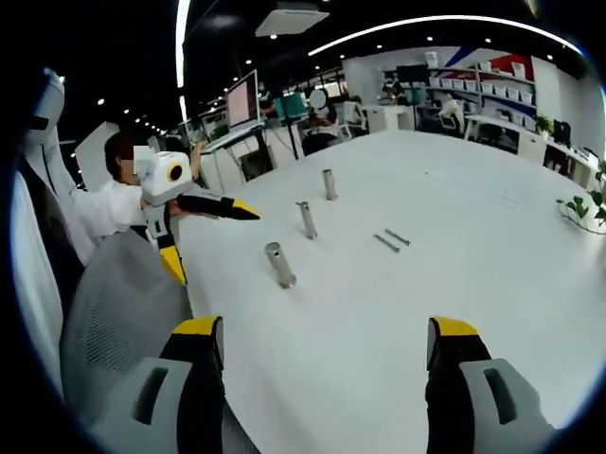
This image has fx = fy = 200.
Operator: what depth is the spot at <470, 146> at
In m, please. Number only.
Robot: 0.633
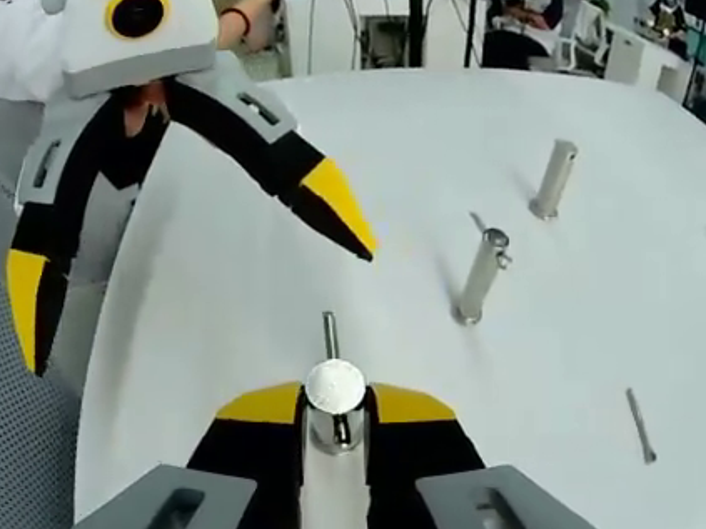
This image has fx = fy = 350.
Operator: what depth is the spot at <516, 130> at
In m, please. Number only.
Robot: 0.361
